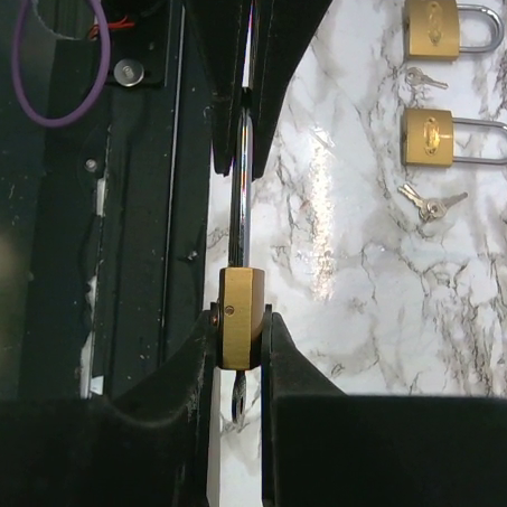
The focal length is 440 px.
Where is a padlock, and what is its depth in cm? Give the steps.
Pixel: (430, 17)
Edges: (406, 27), (504, 31)
Size in the image = sqrt((504 - 406)^2 + (31 - 27)^2) = 98 px
Physical size ≈ 10.4 cm
Depth = focal length * physical size / size in the image = 440 * 10.4 / 98 = 46.7 cm
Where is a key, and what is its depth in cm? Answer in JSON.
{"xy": [414, 75], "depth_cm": 44.5}
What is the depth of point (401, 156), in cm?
43.0
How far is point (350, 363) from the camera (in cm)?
39.6
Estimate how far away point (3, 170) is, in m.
0.42
